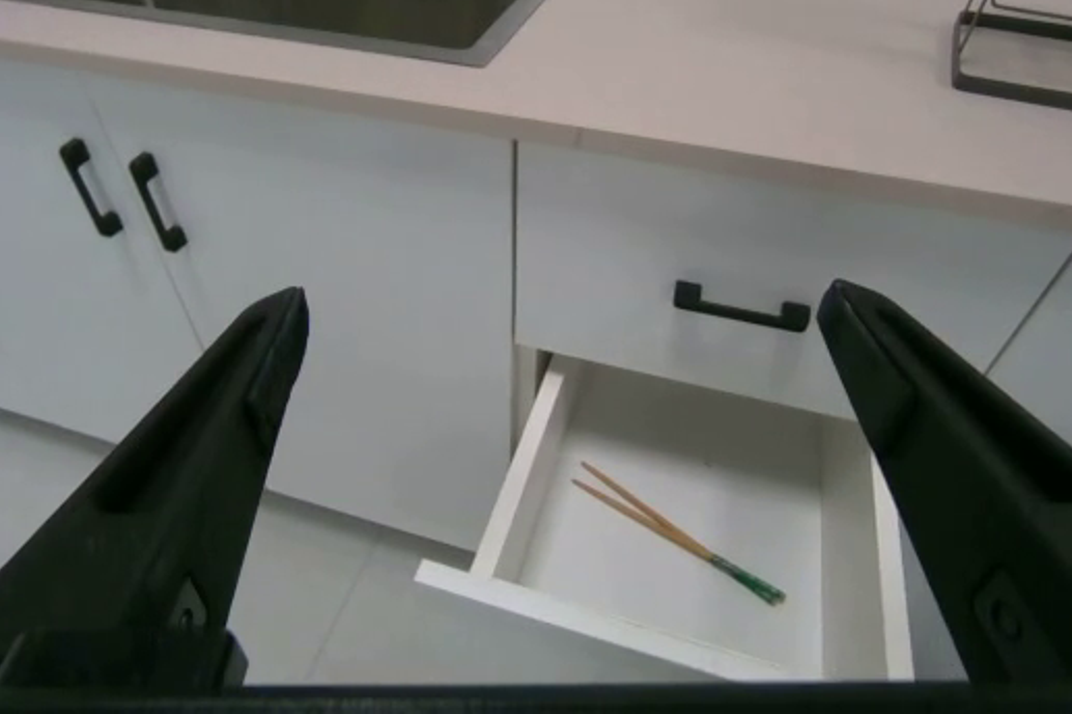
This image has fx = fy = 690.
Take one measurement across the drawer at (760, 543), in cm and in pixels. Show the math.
Actual span ≈ 32.3 cm
Edge pixels: (504, 484), (900, 576)
Apparent span = sqrt((900 - 504)^2 + (576 - 484)^2) = 407 px
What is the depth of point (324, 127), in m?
0.53
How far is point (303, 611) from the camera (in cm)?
97.3
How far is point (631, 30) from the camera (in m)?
0.59
